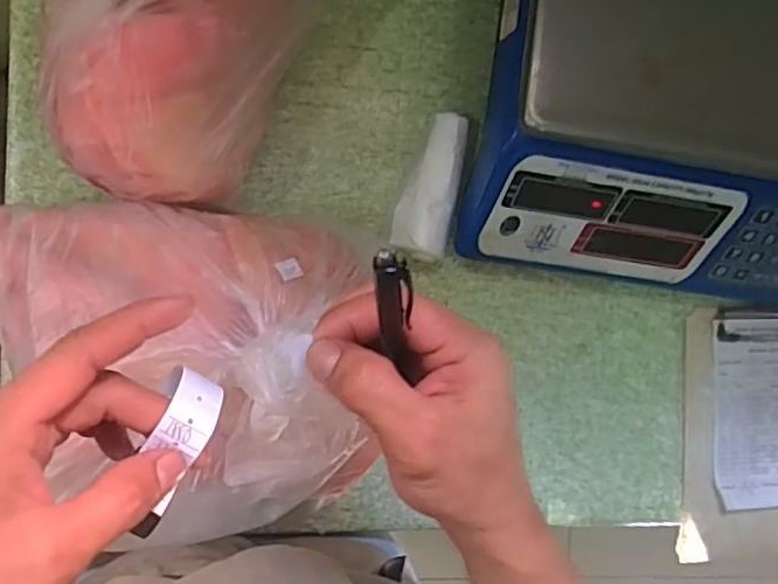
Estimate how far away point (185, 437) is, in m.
0.273
